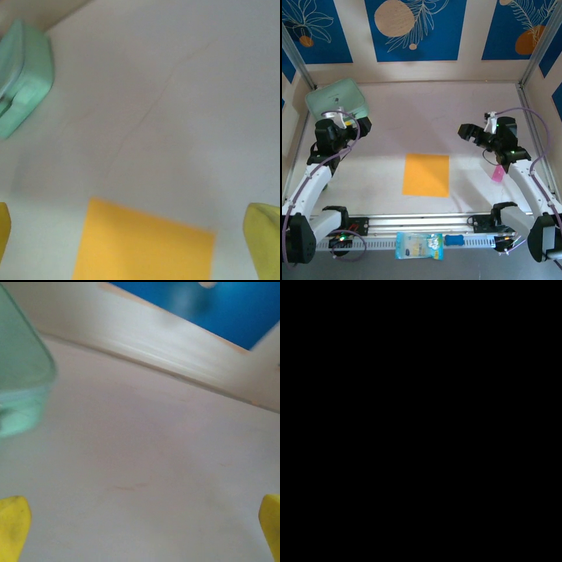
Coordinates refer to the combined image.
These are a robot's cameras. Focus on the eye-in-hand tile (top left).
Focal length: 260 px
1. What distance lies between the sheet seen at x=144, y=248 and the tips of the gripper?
Around 230 mm
